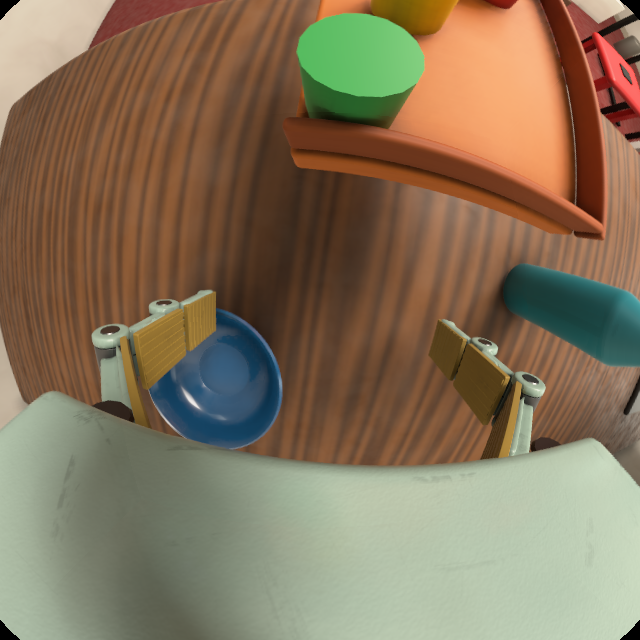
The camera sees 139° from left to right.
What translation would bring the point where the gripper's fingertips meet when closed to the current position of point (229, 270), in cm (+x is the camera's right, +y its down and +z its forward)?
(-8.7, -4.8, 2.9)

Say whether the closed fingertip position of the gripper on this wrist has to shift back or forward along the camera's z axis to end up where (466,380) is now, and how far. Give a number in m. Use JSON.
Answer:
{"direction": "back", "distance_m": 0.055}

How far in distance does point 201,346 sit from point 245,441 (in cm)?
10.1

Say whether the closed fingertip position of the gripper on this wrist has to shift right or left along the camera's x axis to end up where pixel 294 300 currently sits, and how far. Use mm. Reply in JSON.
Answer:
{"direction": "left", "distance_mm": 27}

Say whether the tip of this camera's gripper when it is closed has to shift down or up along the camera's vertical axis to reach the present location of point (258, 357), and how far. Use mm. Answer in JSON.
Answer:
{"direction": "down", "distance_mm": 32}

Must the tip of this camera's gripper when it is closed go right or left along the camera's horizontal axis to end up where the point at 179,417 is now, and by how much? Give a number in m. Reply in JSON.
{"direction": "left", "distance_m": 0.140}

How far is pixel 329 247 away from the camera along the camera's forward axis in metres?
0.222

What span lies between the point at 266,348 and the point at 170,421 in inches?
4.84

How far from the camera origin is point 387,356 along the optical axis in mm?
252

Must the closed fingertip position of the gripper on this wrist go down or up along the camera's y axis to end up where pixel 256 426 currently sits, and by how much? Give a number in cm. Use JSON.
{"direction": "down", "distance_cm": 9.3}

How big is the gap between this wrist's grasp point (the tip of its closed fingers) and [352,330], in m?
0.052

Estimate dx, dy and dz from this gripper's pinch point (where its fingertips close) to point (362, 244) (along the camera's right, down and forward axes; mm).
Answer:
(33, -68, 20)

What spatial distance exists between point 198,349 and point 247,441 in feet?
0.331

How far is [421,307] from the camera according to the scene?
0.236m

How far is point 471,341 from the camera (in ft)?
0.509

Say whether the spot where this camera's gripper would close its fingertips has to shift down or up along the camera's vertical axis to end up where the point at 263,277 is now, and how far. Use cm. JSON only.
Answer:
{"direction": "up", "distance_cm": 4.1}

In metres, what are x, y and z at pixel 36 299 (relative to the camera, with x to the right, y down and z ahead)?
(-0.447, -0.032, 0.242)

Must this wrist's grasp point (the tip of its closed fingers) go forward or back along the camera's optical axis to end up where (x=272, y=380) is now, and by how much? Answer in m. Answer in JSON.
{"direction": "forward", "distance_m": 0.030}

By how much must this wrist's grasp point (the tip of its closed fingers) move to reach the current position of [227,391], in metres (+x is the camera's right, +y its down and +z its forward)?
(-0.097, 0.069, 0.049)

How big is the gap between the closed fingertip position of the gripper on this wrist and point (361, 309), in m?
0.052
